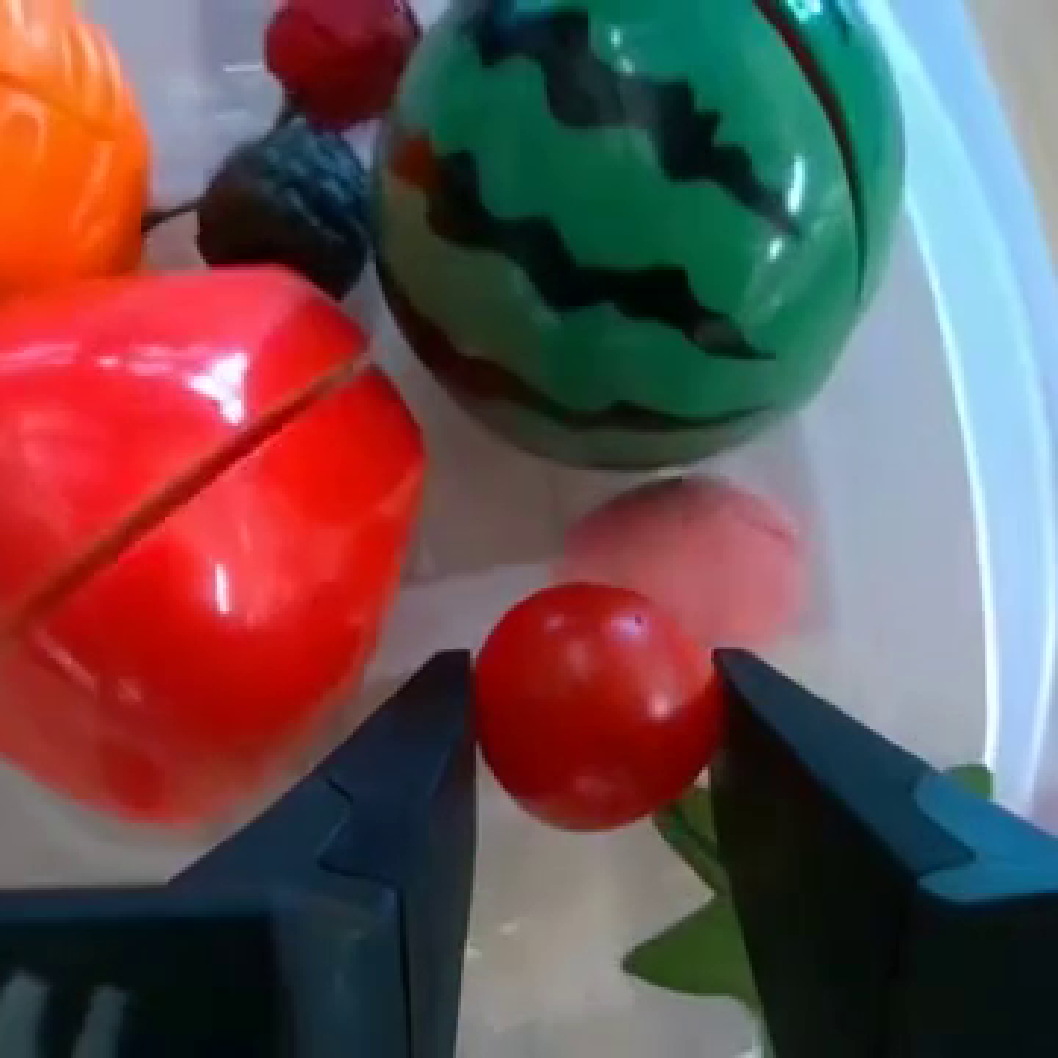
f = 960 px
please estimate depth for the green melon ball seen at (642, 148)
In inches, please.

The depth is 3.3 inches.

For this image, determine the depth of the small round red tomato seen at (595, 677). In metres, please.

It's roughly 0.090 metres from the lens.

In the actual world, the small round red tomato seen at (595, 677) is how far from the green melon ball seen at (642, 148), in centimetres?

That's roughly 4.8 centimetres.

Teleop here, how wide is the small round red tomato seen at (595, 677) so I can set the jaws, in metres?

roughly 0.024 metres

